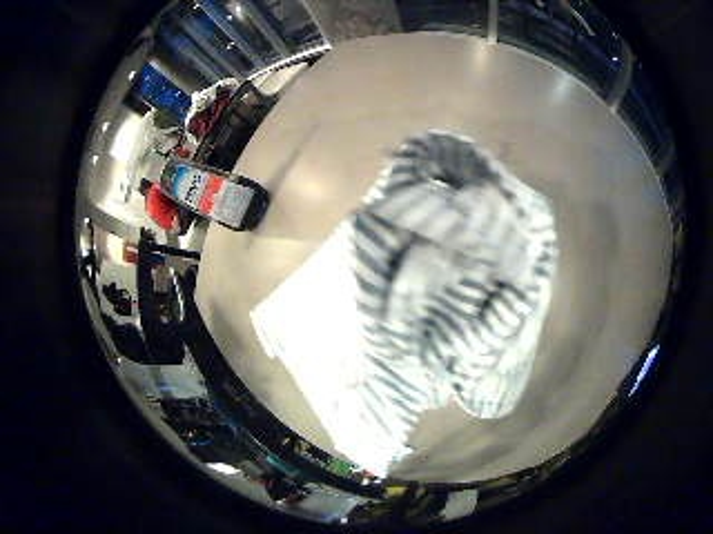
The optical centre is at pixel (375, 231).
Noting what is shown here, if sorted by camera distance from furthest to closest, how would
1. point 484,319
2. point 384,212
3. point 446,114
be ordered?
point 446,114
point 484,319
point 384,212

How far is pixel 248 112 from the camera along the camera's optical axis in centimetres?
155.7

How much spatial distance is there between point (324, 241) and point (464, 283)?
0.16 m

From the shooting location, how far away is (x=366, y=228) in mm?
88

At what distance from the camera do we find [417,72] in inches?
9.46

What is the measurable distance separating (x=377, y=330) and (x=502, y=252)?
0.283 ft

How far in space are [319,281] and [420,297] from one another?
12.7 cm

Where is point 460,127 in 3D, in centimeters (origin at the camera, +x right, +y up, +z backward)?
(10.7, 12.7, -19.2)

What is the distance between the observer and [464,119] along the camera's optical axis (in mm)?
193

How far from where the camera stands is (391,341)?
0.309 ft

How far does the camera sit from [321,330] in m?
0.16

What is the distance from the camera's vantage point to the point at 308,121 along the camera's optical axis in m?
0.28

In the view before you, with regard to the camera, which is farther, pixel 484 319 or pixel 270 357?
pixel 270 357

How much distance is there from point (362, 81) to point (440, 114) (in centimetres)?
18.8

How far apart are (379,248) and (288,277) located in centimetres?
17.7

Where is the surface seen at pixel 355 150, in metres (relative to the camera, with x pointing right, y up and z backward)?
(-0.034, 0.103, -0.225)

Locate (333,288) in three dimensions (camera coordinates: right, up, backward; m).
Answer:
(-0.051, -0.072, -0.174)

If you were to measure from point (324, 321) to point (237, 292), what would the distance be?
0.660ft

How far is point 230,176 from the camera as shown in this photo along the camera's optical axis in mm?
187

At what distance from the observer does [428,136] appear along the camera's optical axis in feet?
0.27

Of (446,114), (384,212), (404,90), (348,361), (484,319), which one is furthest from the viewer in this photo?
(404,90)

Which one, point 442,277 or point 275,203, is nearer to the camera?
point 442,277

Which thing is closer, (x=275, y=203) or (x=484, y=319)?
(x=484, y=319)
